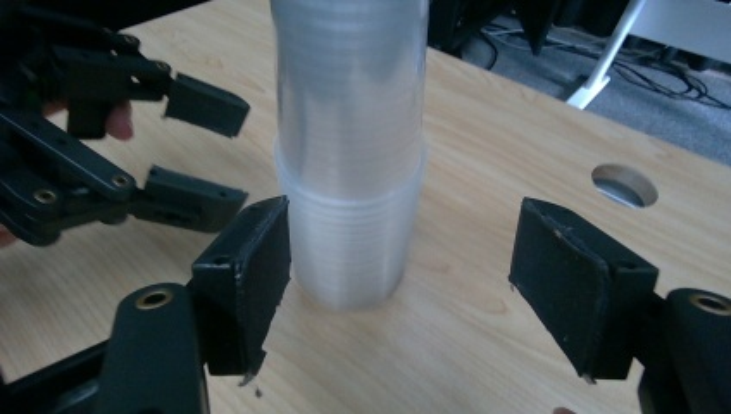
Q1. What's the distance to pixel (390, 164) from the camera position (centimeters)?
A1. The depth is 15.4 cm.

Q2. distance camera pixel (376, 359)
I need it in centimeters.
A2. About 20.7 cm.

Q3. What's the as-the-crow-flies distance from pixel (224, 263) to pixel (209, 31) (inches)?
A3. ~18.9 in

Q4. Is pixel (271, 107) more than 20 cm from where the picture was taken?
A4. Yes

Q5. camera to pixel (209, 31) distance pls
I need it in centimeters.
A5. Close to 45.8 cm.

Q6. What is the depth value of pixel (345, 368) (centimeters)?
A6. I'd estimate 20.4 cm.

